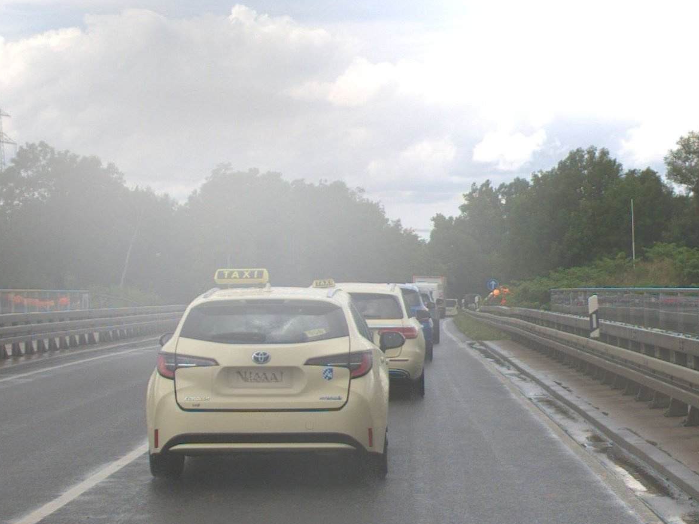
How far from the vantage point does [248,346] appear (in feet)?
47.1

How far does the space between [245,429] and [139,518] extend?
1.71 meters

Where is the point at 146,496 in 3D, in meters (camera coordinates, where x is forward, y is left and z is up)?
(14.12, 1.39, -1.60)

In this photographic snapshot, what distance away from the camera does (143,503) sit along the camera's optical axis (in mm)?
13607

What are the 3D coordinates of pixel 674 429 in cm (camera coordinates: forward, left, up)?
(1914, -305, -157)

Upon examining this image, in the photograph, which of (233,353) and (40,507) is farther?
(233,353)

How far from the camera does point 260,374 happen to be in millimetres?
14162

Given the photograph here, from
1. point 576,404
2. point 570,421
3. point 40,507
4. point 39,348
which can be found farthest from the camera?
point 39,348

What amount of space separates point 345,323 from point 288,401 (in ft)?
3.89

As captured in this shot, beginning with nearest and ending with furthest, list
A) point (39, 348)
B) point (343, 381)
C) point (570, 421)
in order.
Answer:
point (343, 381) < point (570, 421) < point (39, 348)

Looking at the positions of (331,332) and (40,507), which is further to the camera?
(331,332)

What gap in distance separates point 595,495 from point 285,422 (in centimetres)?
219

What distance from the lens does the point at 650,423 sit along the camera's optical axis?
19983 millimetres

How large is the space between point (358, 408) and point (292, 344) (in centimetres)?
64

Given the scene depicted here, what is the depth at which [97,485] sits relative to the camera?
584 inches

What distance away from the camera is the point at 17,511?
13.5 meters

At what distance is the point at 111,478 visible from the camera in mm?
15394

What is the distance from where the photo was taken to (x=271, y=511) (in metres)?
13.9

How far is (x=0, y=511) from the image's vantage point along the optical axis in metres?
13.3

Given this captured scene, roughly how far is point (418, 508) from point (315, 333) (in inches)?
66.4

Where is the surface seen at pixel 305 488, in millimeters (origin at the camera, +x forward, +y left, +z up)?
(14624, 316, -1604)

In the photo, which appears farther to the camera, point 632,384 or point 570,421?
point 632,384

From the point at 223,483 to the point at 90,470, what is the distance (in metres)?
1.78
